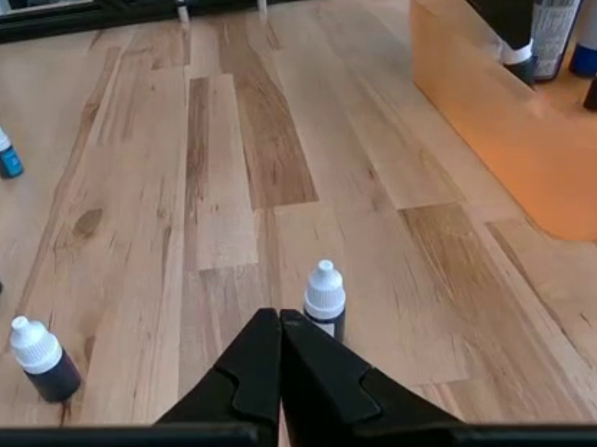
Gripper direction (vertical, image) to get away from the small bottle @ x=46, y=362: up.
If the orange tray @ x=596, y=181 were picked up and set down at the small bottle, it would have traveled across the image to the left.
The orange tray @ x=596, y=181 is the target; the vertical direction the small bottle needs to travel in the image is up.
